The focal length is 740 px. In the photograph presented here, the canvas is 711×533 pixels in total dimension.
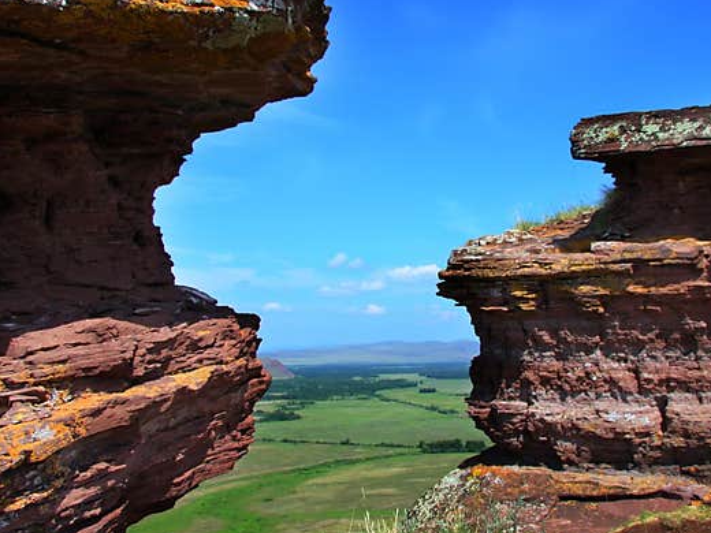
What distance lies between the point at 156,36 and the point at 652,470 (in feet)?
30.0

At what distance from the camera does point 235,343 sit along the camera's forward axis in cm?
651

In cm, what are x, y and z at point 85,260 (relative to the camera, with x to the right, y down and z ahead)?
(-218, -4, 628)

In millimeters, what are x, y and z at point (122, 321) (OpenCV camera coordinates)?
(-1742, 425, 5772)

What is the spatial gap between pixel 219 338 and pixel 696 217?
791cm

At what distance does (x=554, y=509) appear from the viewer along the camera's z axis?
1036 centimetres

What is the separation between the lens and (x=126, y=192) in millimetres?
6753

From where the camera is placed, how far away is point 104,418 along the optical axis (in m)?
5.00

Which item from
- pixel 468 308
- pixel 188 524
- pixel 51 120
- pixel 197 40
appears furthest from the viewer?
pixel 188 524

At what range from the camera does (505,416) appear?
11.5m

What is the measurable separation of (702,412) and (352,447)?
45140mm

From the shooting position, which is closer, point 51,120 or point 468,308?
point 51,120

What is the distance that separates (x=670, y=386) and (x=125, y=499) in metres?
7.95

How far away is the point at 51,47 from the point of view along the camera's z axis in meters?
4.66

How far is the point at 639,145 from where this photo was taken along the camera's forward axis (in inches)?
428

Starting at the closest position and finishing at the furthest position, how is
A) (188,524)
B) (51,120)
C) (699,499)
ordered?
1. (51,120)
2. (699,499)
3. (188,524)

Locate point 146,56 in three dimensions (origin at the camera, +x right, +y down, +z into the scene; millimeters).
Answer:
(-1309, -1328, 4933)

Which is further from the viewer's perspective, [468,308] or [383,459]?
[383,459]

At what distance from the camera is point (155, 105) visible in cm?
601

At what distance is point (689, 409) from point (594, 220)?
11.6 feet

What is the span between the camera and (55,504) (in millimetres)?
4663

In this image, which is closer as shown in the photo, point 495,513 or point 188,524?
point 495,513

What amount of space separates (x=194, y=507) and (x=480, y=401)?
2483cm
